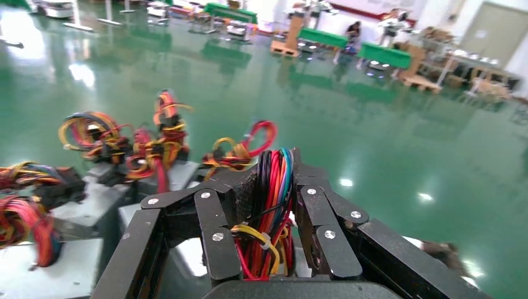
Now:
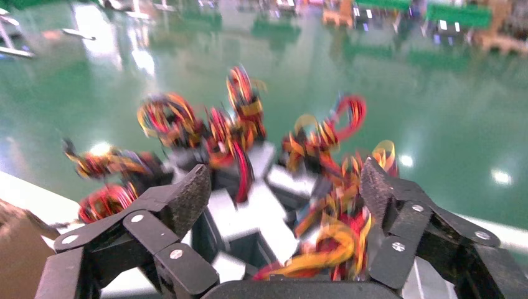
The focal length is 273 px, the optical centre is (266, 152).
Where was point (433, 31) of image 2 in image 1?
[366, 67]
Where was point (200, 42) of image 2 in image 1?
[147, 59]
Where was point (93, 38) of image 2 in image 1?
[20, 45]
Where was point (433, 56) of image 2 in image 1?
[366, 89]
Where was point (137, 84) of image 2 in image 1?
[72, 98]
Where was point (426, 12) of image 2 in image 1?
[360, 52]
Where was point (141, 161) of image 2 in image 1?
[57, 174]
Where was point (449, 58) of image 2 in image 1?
[380, 92]
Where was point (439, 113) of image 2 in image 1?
[372, 140]
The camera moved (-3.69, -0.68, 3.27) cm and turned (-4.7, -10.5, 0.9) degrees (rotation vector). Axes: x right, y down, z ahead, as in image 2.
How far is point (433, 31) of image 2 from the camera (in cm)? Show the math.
Same point in image 1: (366, 67)
Lens distortion: small
With the camera's turn undone = (366, 67) rotated by (4.7, 10.5, -0.9) degrees = (430, 30)
Parallax in x = 430 - 433 = -3 px, too small to triangulate
Depth: about 566.8 cm
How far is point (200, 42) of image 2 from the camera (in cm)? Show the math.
Same point in image 1: (147, 59)
Lens distortion: small
With the camera's turn undone = (147, 59) rotated by (4.7, 10.5, -0.9) degrees = (199, 41)
Parallax in x = 199 - 200 = -1 px, too small to triangulate
Depth: about 403.8 cm
